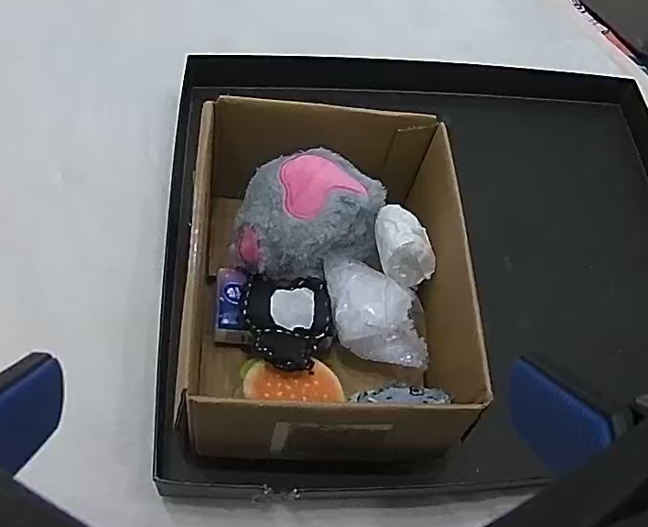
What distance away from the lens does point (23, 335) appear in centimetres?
40.2

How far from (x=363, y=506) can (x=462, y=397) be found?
0.091 m

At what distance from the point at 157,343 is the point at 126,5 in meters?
0.350

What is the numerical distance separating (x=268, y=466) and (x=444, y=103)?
32.6cm

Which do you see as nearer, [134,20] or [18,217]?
[18,217]

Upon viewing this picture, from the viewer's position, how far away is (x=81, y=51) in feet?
1.796

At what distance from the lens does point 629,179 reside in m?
0.532

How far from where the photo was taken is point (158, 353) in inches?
15.12

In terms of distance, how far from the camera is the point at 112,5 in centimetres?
58.6

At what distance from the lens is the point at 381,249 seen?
0.393m

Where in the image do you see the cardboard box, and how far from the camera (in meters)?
[338,414], 0.309 meters

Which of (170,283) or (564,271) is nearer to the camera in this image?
(170,283)

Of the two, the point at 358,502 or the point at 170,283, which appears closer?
the point at 358,502

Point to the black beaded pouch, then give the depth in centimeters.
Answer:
[287,313], 37.0 centimeters

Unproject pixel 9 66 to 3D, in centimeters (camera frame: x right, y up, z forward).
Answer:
(-27.3, 16.7, 52.9)

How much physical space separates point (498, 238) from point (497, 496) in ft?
0.612

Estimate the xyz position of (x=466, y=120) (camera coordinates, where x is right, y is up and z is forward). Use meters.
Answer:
(0.117, 0.115, 0.539)

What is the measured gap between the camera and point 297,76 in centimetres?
52.6

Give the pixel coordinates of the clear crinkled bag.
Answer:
(374, 318)

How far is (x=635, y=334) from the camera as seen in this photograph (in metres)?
0.457

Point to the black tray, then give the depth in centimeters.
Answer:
[599, 226], 50.2 centimeters
